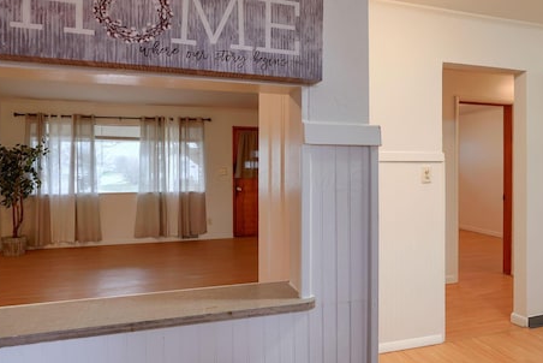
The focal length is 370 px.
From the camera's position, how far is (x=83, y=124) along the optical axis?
223 inches

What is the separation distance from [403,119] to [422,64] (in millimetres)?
404

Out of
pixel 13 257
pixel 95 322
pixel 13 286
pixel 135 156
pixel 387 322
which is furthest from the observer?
pixel 135 156

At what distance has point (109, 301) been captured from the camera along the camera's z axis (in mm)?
1159

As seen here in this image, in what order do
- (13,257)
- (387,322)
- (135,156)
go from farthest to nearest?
(135,156)
(13,257)
(387,322)

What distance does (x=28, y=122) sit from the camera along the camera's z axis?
5.48m

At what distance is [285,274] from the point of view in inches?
60.5

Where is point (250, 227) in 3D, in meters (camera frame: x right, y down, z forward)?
(-0.37, 0.83, 6.68)

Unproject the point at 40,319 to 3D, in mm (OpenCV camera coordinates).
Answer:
(-627, 374, 1038)

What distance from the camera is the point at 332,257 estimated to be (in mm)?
1173

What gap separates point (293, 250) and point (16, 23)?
0.95 meters

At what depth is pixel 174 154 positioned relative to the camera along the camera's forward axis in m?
6.10

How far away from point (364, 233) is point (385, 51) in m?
1.61

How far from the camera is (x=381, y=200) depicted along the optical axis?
2.39m

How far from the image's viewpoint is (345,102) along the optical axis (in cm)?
116

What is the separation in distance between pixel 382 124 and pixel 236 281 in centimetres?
236

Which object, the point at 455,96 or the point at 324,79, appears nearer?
the point at 324,79

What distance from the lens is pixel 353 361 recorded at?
1196mm

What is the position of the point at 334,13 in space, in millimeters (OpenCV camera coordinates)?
(199, -525, 1141)

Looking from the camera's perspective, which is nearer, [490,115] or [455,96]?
[455,96]

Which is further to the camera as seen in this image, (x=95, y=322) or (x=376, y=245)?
(x=376, y=245)

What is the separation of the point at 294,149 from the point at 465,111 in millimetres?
6638

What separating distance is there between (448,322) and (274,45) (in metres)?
2.69
